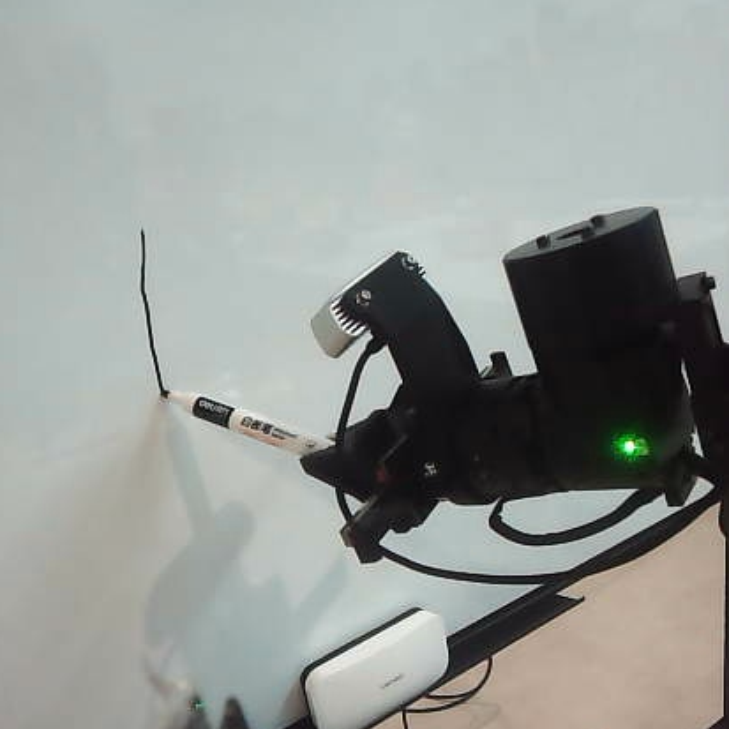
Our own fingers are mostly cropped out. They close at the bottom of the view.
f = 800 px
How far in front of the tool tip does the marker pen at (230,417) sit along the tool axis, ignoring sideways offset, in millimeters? 403 mm.
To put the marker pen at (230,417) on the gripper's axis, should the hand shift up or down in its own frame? Down.
